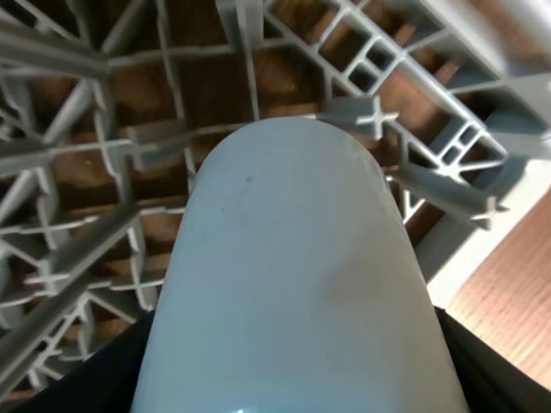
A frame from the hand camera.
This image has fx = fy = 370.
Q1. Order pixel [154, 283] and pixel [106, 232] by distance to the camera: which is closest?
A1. Pixel [106, 232].

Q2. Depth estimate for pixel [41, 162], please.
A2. 183 millimeters.

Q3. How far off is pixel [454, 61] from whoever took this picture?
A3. 184 millimeters.

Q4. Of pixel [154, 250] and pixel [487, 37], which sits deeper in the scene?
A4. Pixel [154, 250].

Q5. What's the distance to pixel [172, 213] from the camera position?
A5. 210 millimeters.

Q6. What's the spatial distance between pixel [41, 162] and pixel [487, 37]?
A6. 203 millimeters.

